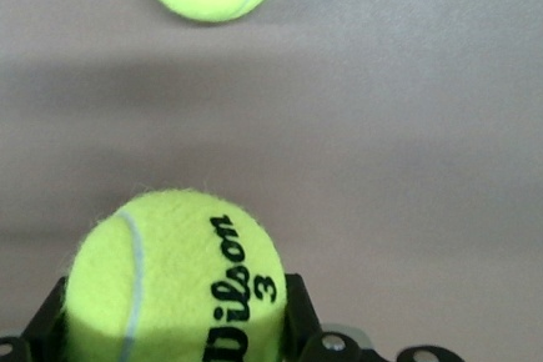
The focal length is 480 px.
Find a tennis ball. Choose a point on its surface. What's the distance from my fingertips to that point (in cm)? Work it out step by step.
Where the fingertips would meet: at (180, 295), depth ≈ 16.4 cm
Tennis ball: at (175, 288), depth ≈ 11.5 cm
Forward = object depth − fingertip depth = 11.5 − 16.4 = -4.9 cm
Right of the fingertips ≈ 0.2 cm
Down from the fingertips ≈ -1.9 cm
Total distance = √(forward² + right² + down²) = √((-4.9)² + 0.2² + (-1.9)²) = 5.3 cm
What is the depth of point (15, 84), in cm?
28.9
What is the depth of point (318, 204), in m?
0.281
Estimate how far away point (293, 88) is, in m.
0.272
